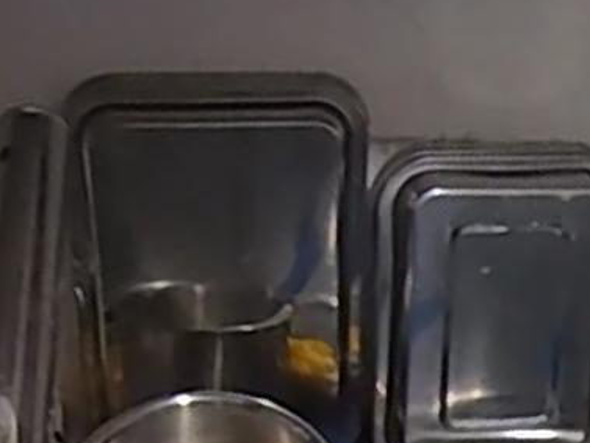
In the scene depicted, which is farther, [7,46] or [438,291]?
[438,291]

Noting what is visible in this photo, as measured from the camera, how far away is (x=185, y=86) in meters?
0.838

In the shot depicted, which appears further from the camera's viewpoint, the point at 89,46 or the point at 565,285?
the point at 565,285

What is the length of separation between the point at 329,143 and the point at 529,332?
22.2cm

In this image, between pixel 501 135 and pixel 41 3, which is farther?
pixel 501 135

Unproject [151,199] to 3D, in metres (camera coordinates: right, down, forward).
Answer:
(-0.118, -0.018, 0.969)

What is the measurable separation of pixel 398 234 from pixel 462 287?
6.5 centimetres

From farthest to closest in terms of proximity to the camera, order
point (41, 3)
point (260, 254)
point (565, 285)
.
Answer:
point (260, 254) → point (565, 285) → point (41, 3)

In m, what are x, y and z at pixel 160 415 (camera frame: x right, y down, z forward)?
(-0.096, 0.139, 0.828)

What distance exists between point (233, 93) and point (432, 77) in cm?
14.5

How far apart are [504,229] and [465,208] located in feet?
0.110

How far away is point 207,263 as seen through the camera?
103.0 cm

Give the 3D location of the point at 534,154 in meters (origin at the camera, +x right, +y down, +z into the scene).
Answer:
(0.184, -0.052, 0.871)

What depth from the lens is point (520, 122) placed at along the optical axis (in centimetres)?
87.1

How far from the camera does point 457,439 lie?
947mm

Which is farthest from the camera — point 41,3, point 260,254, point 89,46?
point 260,254

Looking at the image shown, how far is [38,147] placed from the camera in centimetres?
59.0

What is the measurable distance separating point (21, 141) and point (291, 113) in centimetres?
27.9

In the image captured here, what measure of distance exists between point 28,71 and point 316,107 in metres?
0.203

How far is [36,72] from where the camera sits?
0.838 m

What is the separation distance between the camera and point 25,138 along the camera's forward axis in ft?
1.994

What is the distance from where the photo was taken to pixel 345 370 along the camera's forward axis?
1.063 metres

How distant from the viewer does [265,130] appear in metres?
0.847
